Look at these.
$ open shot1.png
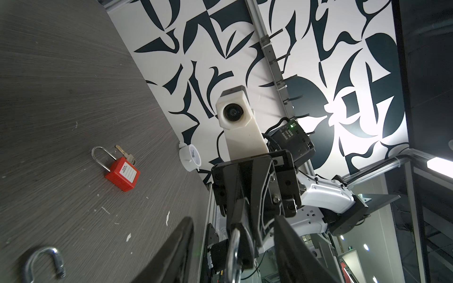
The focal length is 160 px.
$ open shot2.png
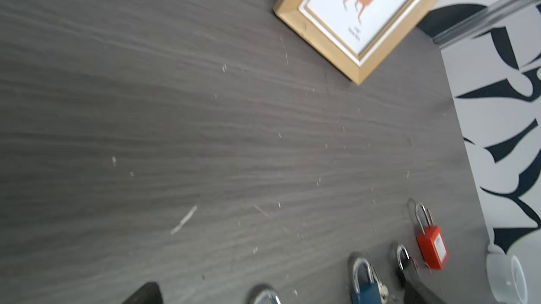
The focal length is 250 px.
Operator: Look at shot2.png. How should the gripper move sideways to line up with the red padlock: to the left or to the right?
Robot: right
